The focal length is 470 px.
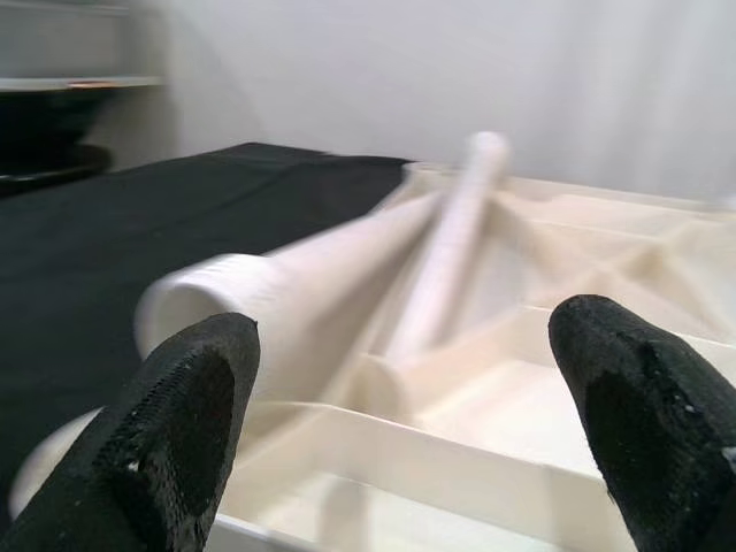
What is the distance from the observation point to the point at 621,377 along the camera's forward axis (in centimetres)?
7.4

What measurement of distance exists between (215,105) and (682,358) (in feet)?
2.831

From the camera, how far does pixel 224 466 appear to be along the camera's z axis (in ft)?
0.277

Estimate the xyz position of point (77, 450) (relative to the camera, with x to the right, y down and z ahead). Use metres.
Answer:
(-0.039, 0.024, 0.061)

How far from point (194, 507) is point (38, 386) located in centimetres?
17.2

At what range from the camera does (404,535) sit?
132 millimetres

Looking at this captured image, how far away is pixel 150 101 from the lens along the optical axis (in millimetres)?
829

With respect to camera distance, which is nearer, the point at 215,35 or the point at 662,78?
the point at 662,78

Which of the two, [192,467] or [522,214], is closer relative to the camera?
[192,467]

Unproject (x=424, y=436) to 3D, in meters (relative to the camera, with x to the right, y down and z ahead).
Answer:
(0.016, 0.050, 0.140)

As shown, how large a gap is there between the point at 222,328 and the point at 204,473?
2.5 cm

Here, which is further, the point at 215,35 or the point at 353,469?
the point at 215,35

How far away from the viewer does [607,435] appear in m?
0.079

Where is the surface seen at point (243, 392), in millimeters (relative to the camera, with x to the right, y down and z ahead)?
(-25, 24, 92)

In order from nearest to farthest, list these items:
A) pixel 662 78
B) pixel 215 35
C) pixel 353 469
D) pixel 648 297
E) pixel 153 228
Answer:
1. pixel 353 469
2. pixel 648 297
3. pixel 153 228
4. pixel 662 78
5. pixel 215 35

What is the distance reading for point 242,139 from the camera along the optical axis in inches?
32.11

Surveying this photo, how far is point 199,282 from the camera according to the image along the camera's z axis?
0.146 m

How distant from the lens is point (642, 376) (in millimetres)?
69

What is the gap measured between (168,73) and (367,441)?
0.857 metres

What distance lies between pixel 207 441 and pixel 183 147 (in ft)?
2.817

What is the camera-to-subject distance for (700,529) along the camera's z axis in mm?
60

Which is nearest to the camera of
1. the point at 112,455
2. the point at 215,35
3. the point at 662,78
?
the point at 112,455

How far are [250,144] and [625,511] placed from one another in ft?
2.708
